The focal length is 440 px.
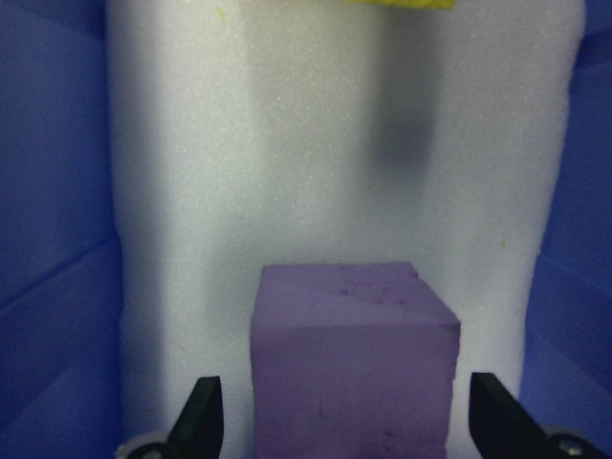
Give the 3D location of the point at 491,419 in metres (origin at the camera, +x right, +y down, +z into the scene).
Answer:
(0.054, 0.056, 0.131)

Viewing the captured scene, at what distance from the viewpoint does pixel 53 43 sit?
0.127 metres

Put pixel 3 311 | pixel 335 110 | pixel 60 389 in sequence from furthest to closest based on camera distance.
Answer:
pixel 335 110
pixel 60 389
pixel 3 311

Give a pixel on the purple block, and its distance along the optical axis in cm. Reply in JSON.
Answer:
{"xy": [352, 360], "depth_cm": 12.3}

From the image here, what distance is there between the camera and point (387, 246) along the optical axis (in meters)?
0.174

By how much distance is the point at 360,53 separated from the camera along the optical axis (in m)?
0.158

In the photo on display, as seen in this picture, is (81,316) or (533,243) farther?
(533,243)

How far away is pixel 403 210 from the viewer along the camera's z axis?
17.1 centimetres

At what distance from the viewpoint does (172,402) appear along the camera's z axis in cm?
18.5

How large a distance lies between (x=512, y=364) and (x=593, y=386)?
0.040 meters

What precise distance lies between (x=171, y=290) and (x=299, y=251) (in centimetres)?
5.3

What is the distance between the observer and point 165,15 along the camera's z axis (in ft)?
0.504

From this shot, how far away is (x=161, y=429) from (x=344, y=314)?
4.37 inches

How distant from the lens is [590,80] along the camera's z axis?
153 millimetres

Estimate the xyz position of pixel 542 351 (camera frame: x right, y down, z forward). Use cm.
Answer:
(9.2, 4.8, 17.4)

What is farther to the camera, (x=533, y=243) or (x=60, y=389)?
(x=533, y=243)

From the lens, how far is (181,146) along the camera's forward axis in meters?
0.163

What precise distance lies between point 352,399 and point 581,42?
147 mm
